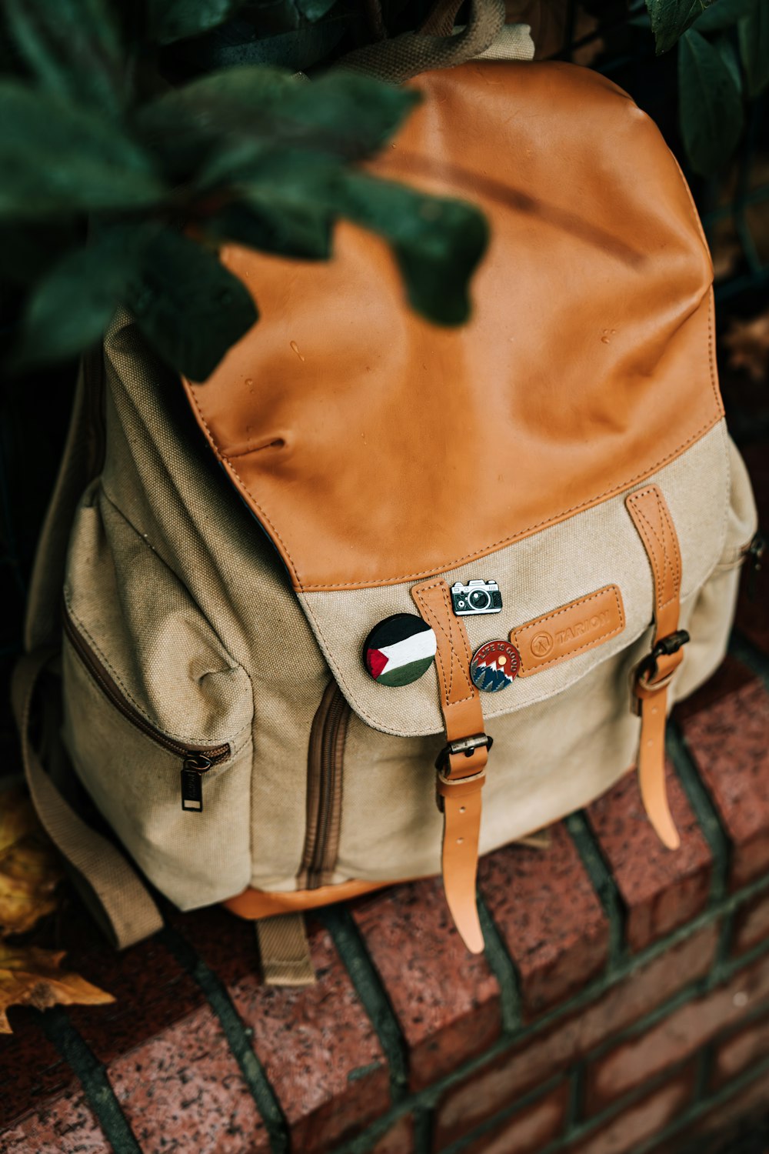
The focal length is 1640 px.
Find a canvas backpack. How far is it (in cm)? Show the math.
Location: (395, 538)
Opposite edges: (112, 932), (672, 157)
Size in pixels = √((672 − 112)² + (932 − 157)²) = 956 px
Real size ≈ 43.6 cm
Depth = focal length × real size ÷ size in pixels = 1640 × 43.6 ÷ 956 = 74.8 cm
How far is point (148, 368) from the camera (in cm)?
72.6
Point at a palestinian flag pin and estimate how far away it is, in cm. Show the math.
Location: (399, 650)
Opposite edges: (373, 676), (427, 625)
Size in pixels = √((427 − 373)² + (676 − 625)²) = 74 px
Real size ≈ 3.3 cm
Depth = focal length × real size ÷ size in pixels = 1640 × 3.3 ÷ 74 = 73.1 cm
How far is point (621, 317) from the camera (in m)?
0.755
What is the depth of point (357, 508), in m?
0.721
